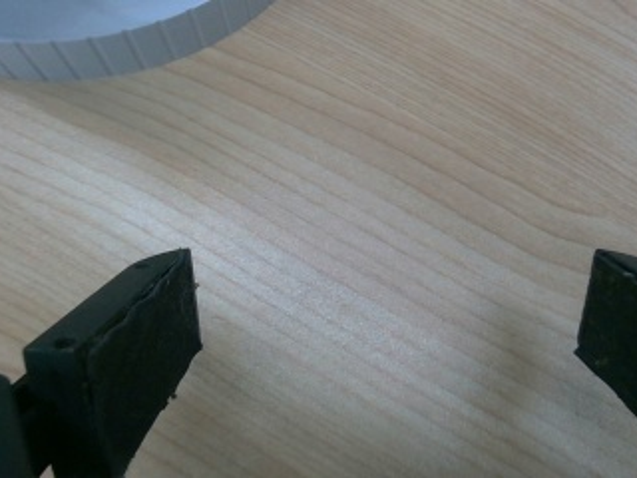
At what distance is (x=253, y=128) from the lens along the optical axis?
0.136m

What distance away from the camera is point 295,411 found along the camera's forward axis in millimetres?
106

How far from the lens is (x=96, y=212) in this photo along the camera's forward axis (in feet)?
0.417

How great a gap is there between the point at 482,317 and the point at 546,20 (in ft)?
0.377

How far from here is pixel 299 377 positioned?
0.356ft

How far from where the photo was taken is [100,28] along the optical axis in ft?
0.436

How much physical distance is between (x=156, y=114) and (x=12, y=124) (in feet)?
0.140

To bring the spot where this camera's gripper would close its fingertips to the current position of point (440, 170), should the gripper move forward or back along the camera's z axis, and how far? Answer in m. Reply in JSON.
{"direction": "forward", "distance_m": 0.018}

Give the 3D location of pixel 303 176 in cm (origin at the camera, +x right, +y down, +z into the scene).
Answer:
(-0.4, -1.9, 13.0)

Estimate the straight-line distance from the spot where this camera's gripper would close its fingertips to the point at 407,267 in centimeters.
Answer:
1.0

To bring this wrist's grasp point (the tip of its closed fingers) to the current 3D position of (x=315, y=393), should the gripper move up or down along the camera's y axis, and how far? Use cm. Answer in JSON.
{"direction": "down", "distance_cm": 3.2}

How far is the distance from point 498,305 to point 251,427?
0.231 ft

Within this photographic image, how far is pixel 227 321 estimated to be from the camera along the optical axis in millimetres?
114

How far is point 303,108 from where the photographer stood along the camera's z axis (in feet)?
0.455

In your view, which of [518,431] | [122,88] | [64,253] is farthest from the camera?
[122,88]

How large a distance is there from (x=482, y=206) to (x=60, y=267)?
119mm

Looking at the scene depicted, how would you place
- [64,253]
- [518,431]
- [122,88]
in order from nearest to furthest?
1. [518,431]
2. [64,253]
3. [122,88]

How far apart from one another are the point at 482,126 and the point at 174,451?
0.126 metres

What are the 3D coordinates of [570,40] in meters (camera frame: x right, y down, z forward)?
(0.090, -0.071, 0.148)

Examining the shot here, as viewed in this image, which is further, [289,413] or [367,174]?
[367,174]

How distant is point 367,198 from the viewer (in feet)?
0.415

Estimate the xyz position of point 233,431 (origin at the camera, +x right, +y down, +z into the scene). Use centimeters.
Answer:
(-2.0, 4.6, 10.5)

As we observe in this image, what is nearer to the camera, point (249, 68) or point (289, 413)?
point (289, 413)

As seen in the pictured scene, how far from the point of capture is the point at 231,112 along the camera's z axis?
0.455 ft

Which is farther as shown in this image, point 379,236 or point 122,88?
point 122,88

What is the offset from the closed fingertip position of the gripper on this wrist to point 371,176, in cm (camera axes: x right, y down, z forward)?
(-0.2, -2.5, 1.8)
